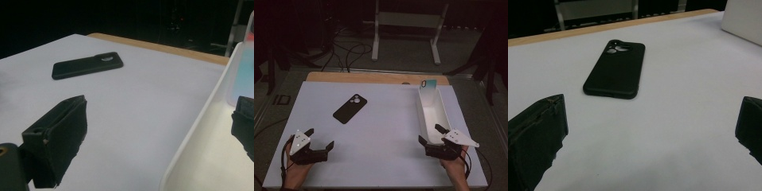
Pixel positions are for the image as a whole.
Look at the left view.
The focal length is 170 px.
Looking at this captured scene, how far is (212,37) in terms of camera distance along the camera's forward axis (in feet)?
5.101

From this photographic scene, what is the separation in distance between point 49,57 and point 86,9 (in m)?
1.134

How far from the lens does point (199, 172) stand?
19.0cm

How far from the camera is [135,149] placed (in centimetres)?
22.8

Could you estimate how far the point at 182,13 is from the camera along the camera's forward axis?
6.157 feet

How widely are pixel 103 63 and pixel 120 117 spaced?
188 millimetres

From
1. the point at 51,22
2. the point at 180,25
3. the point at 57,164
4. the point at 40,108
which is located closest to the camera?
the point at 57,164

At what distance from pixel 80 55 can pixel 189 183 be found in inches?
17.05

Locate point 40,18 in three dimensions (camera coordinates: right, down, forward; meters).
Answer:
(-0.541, -0.486, 1.124)

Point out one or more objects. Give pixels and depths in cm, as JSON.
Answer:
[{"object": "white bin", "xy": [195, 131], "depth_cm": 11.7}, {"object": "black phone", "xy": [87, 64], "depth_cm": 42.7}]

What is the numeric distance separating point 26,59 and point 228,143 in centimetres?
53.9

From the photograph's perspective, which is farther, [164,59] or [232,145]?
[164,59]

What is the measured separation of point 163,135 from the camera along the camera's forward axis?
24.0 centimetres

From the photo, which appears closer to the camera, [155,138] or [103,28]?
[155,138]

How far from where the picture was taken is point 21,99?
34.9cm

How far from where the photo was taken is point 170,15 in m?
1.732

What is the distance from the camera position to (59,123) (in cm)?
7.0

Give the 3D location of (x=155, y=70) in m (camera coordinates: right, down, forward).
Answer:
(0.066, -0.058, 0.394)
